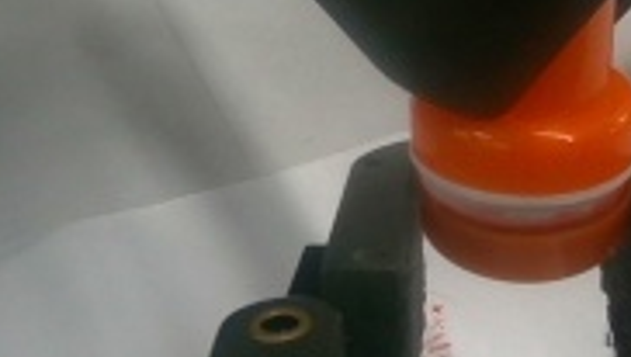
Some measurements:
farther item, the surface at [116, 98] vs the surface at [26, 279] = The surface at [116, 98].
d(the surface at [230, 112], the surface at [227, 161]) = 1.7 cm.
the surface at [227, 161] distance from lens = 18.8 cm.
depth at the surface at [445, 192] = 6.9 cm.
camera proximity the surface at [36, 140] vs the surface at [473, 71] = The surface at [473, 71].
